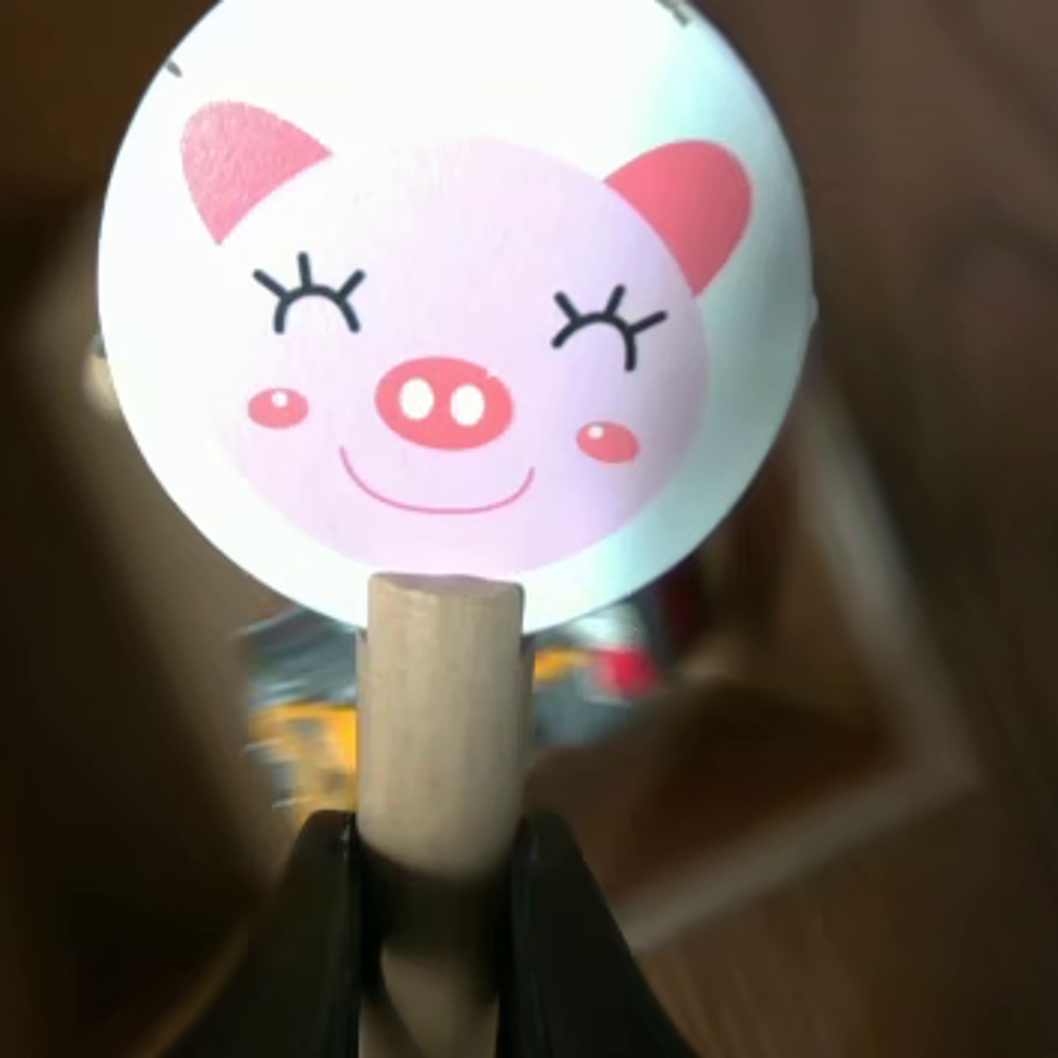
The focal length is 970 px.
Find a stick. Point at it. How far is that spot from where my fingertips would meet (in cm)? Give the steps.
Where the fingertips would meet: pixel (428, 890), depth ≈ 9.5 cm
Stick: pixel (443, 647), depth ≈ 8.2 cm
Forward = object depth - fingertip depth = 8.2 - 9.5 = -1.3 cm
Right of the fingertips ≈ 0.1 cm
Down from the fingertips ≈ -2.5 cm
Distance = sqrt(forward^2 + right^2 + down^2) = sqrt((-1.3)^2 + 0.1^2 + (-2.5)^2) = 2.8 cm
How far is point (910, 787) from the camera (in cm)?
16.9
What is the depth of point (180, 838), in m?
0.244
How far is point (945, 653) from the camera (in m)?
0.277
